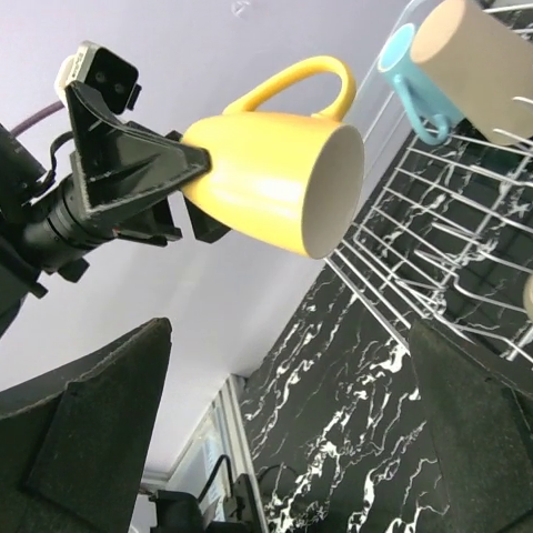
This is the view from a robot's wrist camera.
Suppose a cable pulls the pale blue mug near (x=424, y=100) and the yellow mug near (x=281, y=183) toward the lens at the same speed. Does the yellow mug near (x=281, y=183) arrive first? Yes.
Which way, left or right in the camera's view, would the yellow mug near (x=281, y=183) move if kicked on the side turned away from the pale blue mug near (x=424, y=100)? Right.
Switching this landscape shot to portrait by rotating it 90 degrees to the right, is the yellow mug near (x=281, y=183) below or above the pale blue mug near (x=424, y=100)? Above.
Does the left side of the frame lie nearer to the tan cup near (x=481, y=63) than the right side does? No.
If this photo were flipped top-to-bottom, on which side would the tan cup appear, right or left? Right.
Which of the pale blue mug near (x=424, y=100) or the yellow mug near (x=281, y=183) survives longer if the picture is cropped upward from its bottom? The pale blue mug.
